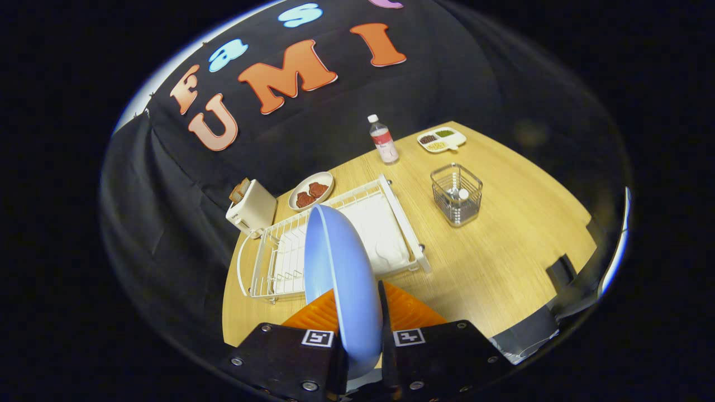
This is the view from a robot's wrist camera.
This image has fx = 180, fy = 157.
- What is the distance between the camera and the point at <236, 161>? In millimeters, please. Format: JSON
- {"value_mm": 713}
- Which of the two, the point at <484, 156> or the point at <224, 184>, is further from the camera? Format: JSON
- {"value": "point at <224, 184>"}
- Which is farther out, the point at <305, 87> or the point at <492, 179>? Format: JSON
- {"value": "point at <305, 87>"}
- How far is the point at <396, 315> from me, looking through this camera? In millimeters, please. Format: JSON
- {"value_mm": 86}
- What's the range from the camera to the point at <249, 243>? In millimeters, please. Format: JSON
- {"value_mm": 587}
- If you stretched a string from the point at <484, 156> straight to the point at <492, 179>, how long would it be? In millimeters, please. Format: JSON
- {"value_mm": 118}
